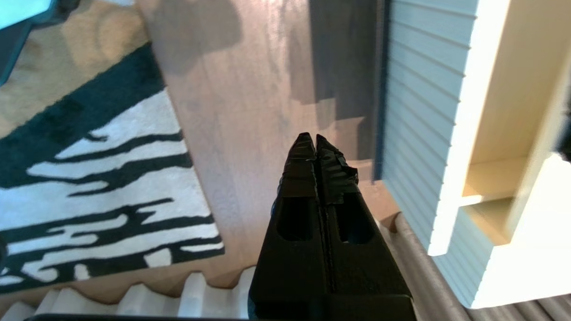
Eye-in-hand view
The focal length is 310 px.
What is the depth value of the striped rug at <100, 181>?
Roughly 71.1 centimeters.
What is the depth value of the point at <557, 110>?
Roughly 27.0 centimeters.
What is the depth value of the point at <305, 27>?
Roughly 59.9 centimeters.
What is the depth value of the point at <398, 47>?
Roughly 33.7 centimeters.
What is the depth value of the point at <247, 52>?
Roughly 61.1 centimeters.
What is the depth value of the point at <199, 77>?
Roughly 62.4 centimeters.
